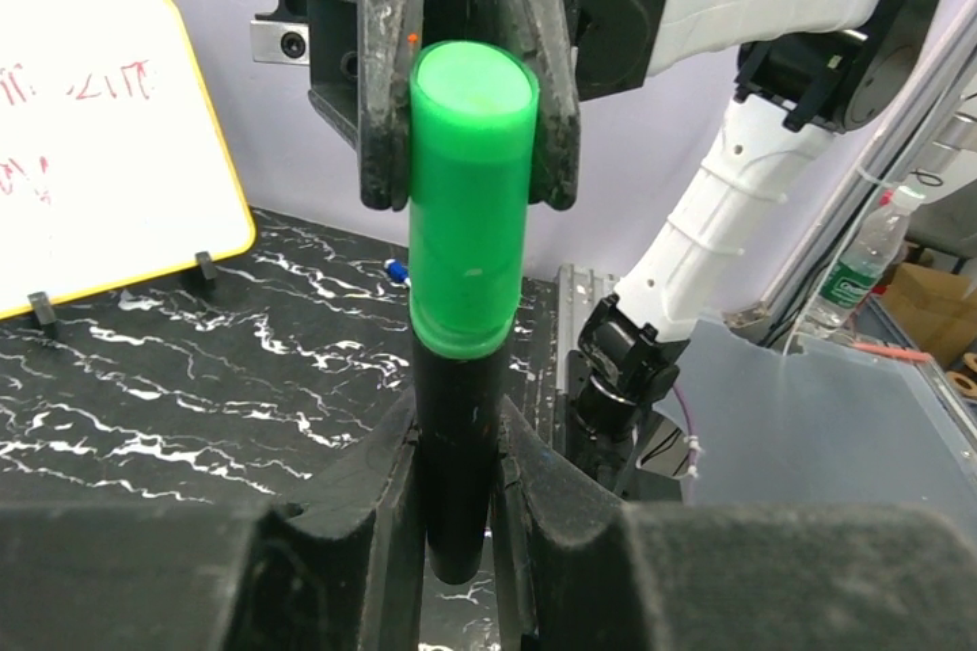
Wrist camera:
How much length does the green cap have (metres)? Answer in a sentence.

It's about 0.042m long.

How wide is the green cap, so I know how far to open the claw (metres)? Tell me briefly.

Best guess: 0.015m.

